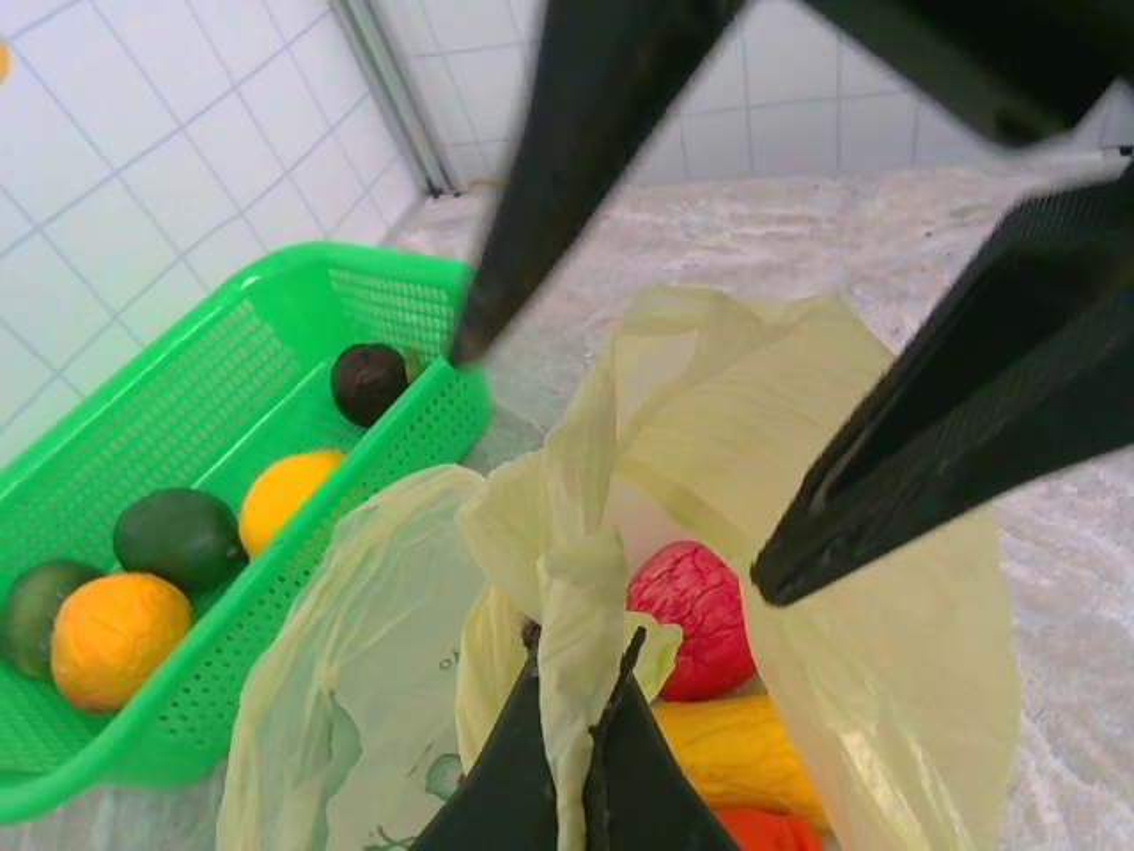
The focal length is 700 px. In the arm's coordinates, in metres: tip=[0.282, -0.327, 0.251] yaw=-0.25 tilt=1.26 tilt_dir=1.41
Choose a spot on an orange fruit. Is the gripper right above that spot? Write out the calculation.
Orange fruit: at (124, 621)
Going straight down, the gripper lands at: (574, 668)
Offset right in the picture ≈ -0.308 m
Offset up in the picture ≈ 0.146 m
Picture right, in the arm's axes = (cos(yaw), sin(yaw)) = (cos(-0.25), sin(-0.25)) = (0.969, -0.247)
Picture up, in the arm's axes = (-sin(yaw), cos(yaw)) = (0.247, 0.969)
Move = offset right × picture right + offset up × picture up = -0.308 × (0.969, -0.247) + 0.146 × (0.247, 0.969) = (-0.262, 0.218) m
Target = tip + move = (0.282, -0.327) + (-0.262, 0.218) = (0.020, -0.109) m
Length of the move = √((-0.262)² + 0.218²) = 0.341 m
Lined up (within 0.02 m)? 0.341 ≥ 0.02, so no
